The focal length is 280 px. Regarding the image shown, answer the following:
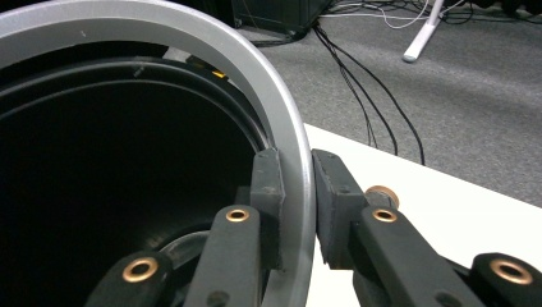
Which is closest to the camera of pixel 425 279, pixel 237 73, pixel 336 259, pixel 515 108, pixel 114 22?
pixel 425 279

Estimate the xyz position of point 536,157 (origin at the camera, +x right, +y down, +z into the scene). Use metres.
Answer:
(1.060, 0.016, 1.096)

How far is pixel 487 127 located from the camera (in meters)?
1.206

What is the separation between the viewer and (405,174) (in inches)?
16.48

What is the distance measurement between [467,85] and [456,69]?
121 mm

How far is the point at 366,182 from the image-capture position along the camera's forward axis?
0.417 meters

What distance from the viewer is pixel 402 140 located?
1217 mm

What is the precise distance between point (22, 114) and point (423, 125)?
1.371m

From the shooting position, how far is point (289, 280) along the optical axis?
8.6cm

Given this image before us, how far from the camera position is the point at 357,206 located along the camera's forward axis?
0.075 meters

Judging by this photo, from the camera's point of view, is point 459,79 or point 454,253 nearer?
point 454,253

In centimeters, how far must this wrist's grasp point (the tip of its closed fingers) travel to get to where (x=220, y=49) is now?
7.4

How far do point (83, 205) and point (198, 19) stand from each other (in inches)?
6.62

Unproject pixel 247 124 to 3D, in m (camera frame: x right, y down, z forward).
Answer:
(-0.013, -0.017, 0.159)

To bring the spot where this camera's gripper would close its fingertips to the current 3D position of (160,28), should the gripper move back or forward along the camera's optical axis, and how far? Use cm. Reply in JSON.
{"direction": "forward", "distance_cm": 4.2}

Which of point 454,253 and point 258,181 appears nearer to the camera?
point 258,181

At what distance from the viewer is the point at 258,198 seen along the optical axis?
75 millimetres

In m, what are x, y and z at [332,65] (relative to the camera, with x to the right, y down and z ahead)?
(0.355, -0.495, 1.556)

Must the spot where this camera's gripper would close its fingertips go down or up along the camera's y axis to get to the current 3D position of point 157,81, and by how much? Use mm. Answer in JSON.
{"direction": "up", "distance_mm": 58}

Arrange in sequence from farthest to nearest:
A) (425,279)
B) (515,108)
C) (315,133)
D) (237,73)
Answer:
1. (515,108)
2. (315,133)
3. (237,73)
4. (425,279)

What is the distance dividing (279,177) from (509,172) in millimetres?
1363

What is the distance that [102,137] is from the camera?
205 millimetres

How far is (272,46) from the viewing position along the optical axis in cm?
172.1

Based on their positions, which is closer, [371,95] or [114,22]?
[114,22]

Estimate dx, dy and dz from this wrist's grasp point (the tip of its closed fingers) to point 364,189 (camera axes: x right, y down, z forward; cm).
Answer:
(13.2, 4.5, 29.7)

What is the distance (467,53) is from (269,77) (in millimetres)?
1826

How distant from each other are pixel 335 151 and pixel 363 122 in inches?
36.01
